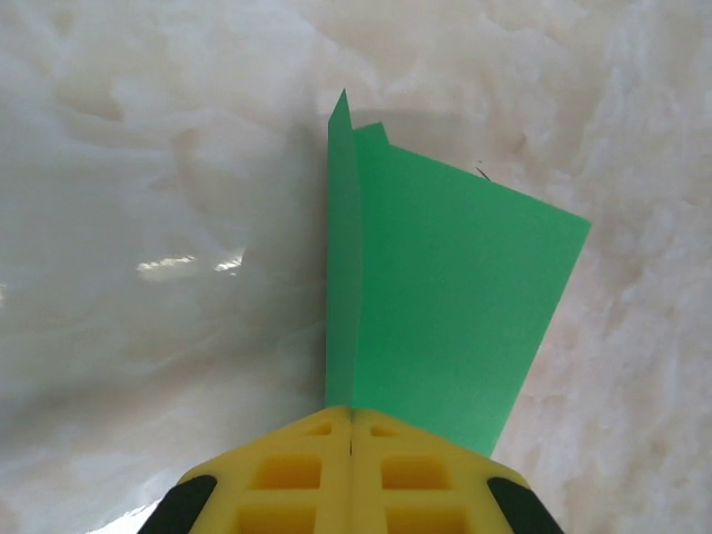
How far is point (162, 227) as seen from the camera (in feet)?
0.367

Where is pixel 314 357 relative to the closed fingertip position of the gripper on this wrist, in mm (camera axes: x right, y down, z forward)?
(-12, -7, 43)

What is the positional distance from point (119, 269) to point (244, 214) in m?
0.035

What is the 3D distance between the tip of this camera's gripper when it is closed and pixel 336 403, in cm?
1.4

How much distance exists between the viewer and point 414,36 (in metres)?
0.151

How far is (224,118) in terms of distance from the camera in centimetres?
11.8

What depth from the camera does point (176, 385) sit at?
4.56 inches

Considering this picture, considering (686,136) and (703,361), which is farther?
(703,361)

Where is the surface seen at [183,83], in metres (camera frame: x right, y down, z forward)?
(-0.043, -0.048, 0.112)

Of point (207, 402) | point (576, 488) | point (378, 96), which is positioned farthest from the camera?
point (576, 488)

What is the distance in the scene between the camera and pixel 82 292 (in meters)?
0.103

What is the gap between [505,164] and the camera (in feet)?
0.587

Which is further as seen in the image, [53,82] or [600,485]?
[600,485]

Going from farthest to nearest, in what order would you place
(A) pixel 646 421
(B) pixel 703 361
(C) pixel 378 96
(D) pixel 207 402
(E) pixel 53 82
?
(B) pixel 703 361, (A) pixel 646 421, (C) pixel 378 96, (D) pixel 207 402, (E) pixel 53 82

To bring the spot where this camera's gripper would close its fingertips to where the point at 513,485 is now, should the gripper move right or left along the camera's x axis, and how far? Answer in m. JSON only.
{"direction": "right", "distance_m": 0.023}

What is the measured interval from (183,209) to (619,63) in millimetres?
228

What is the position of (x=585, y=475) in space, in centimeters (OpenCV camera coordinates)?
(12.2, 10.6, 22.4)

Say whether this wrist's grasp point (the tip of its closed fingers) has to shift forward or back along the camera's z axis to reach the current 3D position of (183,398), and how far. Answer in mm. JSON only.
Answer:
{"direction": "forward", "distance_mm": 23}

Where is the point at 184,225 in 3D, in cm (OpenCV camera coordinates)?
(-4.3, -1.2, 11.5)

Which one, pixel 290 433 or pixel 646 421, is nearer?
pixel 290 433

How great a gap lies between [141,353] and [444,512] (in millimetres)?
85

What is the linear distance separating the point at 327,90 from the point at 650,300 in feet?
0.746

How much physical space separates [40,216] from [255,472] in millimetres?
77

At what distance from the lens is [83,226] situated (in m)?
0.103

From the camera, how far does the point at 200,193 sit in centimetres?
11.6

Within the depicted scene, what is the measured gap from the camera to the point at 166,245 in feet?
0.369

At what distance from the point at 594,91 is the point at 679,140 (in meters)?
0.093
